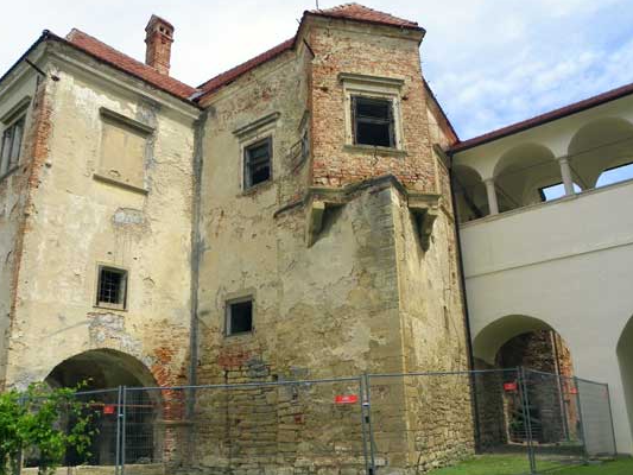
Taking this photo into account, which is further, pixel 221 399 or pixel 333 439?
pixel 221 399

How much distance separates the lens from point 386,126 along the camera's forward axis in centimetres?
1391

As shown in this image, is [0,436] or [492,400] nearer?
[0,436]

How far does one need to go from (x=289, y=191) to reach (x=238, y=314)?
125 inches

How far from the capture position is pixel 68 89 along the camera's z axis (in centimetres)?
1370

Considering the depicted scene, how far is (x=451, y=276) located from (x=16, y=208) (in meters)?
10.2

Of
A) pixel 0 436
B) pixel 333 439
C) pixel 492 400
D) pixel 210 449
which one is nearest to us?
pixel 0 436

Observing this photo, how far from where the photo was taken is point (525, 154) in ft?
55.1

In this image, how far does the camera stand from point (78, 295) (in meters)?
12.7

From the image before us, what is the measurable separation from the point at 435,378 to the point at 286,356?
3074mm

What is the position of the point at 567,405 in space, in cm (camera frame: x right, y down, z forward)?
(630, 423, 1518)

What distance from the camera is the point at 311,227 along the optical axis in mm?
12499

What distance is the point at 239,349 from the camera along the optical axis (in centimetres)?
1377

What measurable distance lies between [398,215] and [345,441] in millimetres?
4438

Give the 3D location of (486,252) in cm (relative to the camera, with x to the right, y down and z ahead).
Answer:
(437, 38, 1547)

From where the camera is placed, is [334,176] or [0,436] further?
[334,176]

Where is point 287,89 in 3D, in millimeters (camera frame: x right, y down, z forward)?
(-702, -3642, 14728)

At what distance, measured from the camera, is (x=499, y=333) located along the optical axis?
15986 mm

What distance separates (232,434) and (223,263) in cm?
402

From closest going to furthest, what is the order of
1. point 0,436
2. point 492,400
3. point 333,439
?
point 0,436
point 333,439
point 492,400

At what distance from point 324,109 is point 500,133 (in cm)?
546

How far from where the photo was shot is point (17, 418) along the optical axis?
321 inches

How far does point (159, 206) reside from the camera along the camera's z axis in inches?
587
